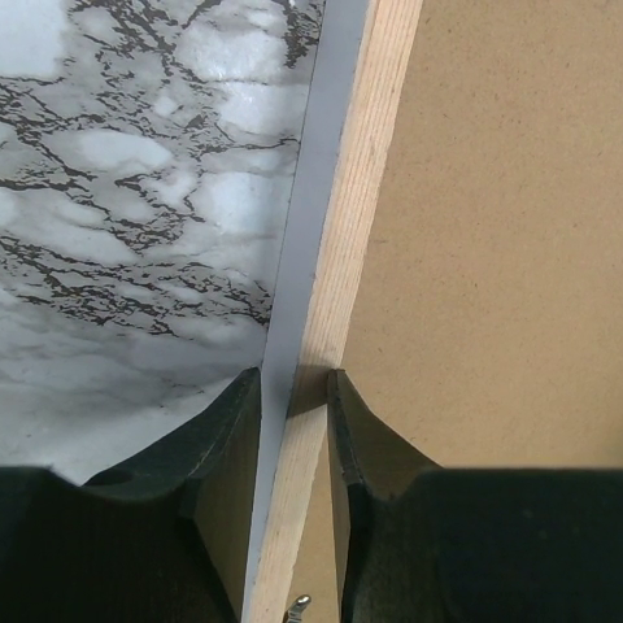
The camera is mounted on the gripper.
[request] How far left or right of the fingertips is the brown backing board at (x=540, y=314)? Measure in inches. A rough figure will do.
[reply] It's 4 in right.
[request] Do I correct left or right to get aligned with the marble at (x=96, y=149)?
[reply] Left, judging by the image.
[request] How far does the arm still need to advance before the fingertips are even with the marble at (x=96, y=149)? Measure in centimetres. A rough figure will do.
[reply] The marble at (x=96, y=149): 2 cm.
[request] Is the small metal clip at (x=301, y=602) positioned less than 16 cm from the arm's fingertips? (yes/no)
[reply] Yes.
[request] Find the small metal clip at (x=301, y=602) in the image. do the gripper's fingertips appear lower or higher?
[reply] The gripper's fingertips are higher in the image.
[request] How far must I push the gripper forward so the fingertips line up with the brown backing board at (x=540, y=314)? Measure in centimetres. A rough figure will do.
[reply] About 5 cm, forward only.
